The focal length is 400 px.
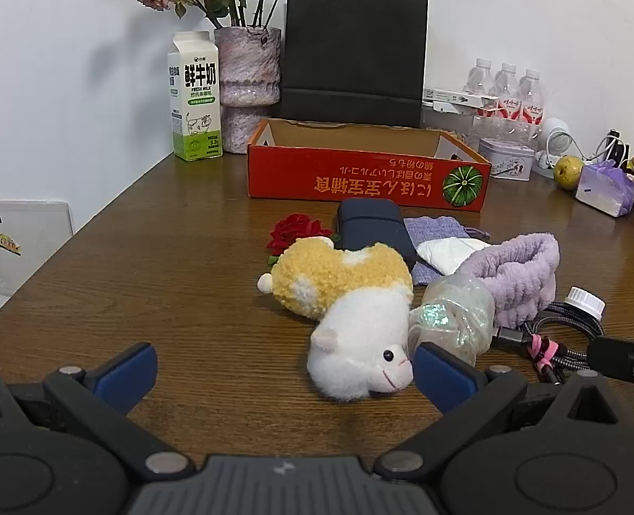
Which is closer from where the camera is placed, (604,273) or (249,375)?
(249,375)

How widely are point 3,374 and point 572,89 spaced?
111.1 centimetres

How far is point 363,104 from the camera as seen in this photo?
69.3cm

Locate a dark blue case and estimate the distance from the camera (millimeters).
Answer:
(377, 225), 401 millimeters

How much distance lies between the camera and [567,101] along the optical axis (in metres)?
0.77

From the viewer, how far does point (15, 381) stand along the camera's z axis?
0.21 m

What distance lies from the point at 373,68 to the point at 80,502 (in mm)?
737

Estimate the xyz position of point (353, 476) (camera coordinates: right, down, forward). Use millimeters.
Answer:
(6, 35, 57)

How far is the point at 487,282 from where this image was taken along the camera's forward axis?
0.27 m

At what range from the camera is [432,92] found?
27.29 inches

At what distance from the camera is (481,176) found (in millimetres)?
513

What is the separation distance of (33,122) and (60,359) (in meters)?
0.88

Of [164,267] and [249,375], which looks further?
[164,267]

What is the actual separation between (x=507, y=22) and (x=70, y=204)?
1156mm

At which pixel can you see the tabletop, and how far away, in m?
(159, 233), 0.426 m

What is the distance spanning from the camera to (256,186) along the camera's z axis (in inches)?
20.45

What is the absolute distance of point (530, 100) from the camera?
0.75 m

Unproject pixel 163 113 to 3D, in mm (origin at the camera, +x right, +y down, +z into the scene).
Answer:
(-339, -321, 807)

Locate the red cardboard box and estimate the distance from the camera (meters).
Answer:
(368, 174), 0.511 meters

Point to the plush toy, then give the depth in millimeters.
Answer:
(355, 314), 238 millimeters

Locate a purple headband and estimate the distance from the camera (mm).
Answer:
[516, 273], 265 mm

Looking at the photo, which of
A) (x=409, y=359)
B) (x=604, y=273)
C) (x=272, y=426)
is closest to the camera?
(x=272, y=426)
